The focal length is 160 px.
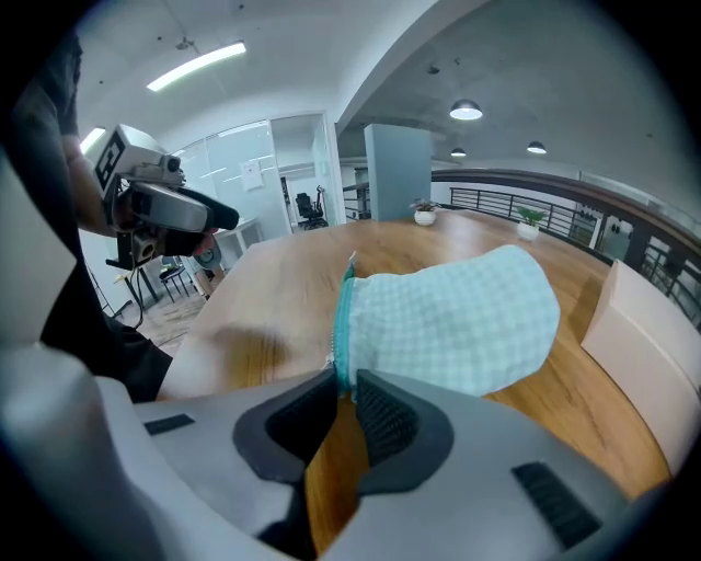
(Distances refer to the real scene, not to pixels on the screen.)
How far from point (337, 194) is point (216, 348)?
3.001 m

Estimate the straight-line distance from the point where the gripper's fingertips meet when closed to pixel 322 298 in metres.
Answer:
0.105

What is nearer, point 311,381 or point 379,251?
point 311,381

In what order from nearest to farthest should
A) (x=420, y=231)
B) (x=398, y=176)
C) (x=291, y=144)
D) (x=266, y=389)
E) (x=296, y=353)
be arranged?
(x=266, y=389), (x=296, y=353), (x=420, y=231), (x=398, y=176), (x=291, y=144)

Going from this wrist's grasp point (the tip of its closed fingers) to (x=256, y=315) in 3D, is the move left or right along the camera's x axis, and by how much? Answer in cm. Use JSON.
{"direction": "left", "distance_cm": 11.1}

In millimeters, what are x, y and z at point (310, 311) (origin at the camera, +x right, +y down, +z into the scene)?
(-46, 27, 182)

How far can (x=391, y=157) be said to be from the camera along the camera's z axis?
1.439ft

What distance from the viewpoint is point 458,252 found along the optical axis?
0.270 meters

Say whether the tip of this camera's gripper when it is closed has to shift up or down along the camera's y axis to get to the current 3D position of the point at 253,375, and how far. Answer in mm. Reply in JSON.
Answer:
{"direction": "down", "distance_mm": 22}

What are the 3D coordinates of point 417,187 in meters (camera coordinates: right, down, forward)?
(0.238, -0.358, 0.517)

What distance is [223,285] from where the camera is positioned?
27.7cm

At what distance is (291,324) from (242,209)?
3.132 m

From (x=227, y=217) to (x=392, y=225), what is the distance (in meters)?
0.437

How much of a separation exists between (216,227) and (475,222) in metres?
0.665

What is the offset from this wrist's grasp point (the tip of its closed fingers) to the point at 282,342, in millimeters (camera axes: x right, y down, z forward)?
(-60, 0, 41)

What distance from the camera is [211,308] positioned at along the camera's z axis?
0.213 meters

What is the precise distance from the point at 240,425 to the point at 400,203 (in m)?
0.635

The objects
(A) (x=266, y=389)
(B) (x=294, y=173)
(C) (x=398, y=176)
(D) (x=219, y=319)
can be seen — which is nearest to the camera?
(A) (x=266, y=389)

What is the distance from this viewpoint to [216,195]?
209.7 cm

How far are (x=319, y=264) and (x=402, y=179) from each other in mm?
445

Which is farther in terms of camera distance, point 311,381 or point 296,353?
point 296,353

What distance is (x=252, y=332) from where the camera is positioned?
16.3cm

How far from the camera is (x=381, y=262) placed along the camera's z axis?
266mm

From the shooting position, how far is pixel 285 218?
2714 mm

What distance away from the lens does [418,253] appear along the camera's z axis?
10.99 inches

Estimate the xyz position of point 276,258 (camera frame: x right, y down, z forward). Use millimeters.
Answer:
(-172, -68, 358)

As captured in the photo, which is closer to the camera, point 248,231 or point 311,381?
point 311,381
